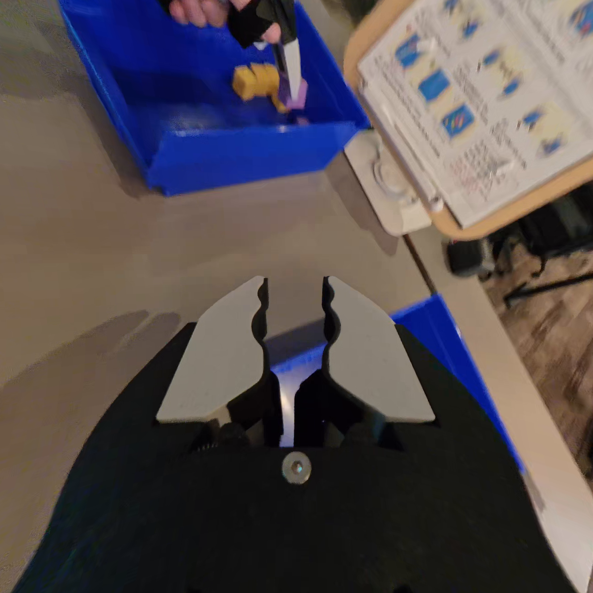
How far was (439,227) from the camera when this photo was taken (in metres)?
0.366

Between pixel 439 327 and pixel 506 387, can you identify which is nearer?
pixel 439 327

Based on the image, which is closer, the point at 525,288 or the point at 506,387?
the point at 506,387

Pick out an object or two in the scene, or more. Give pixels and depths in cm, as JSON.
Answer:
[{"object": "printed sheet", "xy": [487, 96], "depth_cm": 31.7}, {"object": "grey table", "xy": [160, 250], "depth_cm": 27.5}, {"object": "white stand", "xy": [385, 186], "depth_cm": 48.2}]

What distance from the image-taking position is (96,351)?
0.224m

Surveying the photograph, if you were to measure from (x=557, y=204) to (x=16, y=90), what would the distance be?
2259mm

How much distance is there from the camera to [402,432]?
60 millimetres

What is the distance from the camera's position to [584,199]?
1.405m

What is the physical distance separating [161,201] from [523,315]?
8.928ft

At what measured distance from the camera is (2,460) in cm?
18.1

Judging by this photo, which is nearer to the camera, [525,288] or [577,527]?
[577,527]

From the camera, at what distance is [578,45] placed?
28.0 centimetres

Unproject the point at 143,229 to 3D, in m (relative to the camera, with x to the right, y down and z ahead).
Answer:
(-0.169, -0.074, 0.274)

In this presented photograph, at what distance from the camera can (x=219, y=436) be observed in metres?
0.063

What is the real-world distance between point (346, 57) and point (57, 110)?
38.0 cm

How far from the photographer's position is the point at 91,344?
22.4cm

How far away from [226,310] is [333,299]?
45 mm

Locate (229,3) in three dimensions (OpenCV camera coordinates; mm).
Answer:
(-63, -272, 231)
